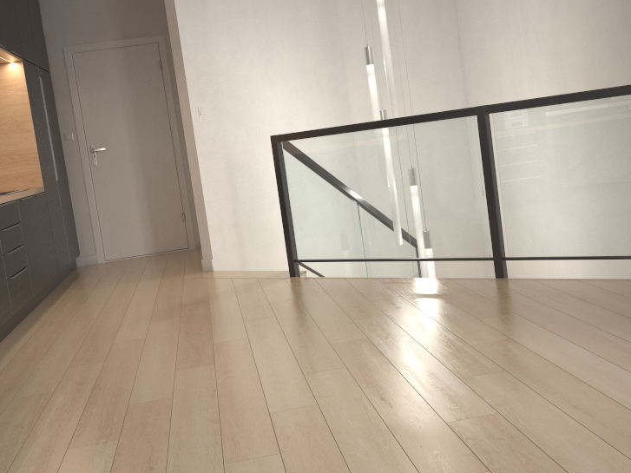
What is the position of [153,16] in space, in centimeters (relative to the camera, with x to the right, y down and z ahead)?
(-158, -214, 738)

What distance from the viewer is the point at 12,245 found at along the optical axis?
4979mm

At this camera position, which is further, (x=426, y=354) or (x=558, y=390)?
(x=426, y=354)

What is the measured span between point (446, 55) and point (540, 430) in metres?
6.06

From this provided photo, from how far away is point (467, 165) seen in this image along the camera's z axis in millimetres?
4520

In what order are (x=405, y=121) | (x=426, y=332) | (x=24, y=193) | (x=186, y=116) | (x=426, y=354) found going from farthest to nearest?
(x=186, y=116) → (x=24, y=193) → (x=405, y=121) → (x=426, y=332) → (x=426, y=354)

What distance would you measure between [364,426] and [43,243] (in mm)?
4098

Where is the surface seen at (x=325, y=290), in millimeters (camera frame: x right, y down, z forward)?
(64, 335, 4828)

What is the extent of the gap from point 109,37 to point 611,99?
5.01m

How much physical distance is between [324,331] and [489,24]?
4322 mm

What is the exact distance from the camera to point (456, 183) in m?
4.59

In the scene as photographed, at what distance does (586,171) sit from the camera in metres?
4.13

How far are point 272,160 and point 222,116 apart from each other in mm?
701

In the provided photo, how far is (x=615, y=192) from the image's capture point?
13.3 feet

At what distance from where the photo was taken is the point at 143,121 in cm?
748

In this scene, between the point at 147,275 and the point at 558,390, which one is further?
the point at 147,275

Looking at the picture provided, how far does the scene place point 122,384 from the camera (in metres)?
3.40

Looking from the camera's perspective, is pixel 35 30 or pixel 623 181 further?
pixel 35 30

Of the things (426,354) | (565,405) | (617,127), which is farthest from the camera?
(617,127)

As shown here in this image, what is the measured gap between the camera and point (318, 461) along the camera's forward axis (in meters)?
2.35

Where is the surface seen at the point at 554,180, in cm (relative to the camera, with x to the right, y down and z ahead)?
(130, -31, 424)

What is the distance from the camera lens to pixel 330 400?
2859 mm

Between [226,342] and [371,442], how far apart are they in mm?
1578
